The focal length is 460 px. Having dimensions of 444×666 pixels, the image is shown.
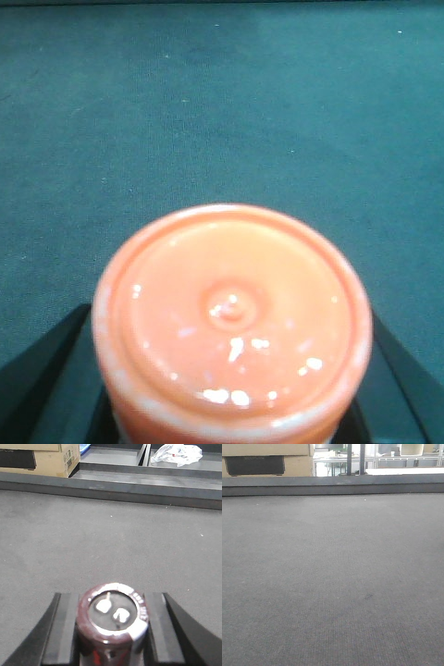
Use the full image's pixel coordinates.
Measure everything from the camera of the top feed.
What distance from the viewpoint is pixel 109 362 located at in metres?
0.075

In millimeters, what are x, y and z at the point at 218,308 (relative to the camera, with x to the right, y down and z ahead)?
(0, 15, 82)

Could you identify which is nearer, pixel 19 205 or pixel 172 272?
pixel 172 272

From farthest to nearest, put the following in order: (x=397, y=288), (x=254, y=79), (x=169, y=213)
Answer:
1. (x=254, y=79)
2. (x=169, y=213)
3. (x=397, y=288)

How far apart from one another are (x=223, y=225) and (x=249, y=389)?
0.034 m

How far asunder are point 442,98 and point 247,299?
0.697m

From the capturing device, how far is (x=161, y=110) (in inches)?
25.07

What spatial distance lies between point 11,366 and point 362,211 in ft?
1.594

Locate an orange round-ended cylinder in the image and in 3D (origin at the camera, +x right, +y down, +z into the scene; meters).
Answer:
(231, 315), at (0.002, 0.016, 0.081)

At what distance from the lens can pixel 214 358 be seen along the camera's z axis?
0.247 feet

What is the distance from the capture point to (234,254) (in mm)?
90

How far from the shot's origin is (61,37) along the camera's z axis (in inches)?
29.63

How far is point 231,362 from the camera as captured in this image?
7.5cm

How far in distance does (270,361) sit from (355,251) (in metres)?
0.436

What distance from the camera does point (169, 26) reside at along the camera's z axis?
2.573 feet

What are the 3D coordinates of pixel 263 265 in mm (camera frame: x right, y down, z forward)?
(8, 8, 89)

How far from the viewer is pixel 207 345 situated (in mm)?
76

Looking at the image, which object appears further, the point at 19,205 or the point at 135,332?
the point at 19,205
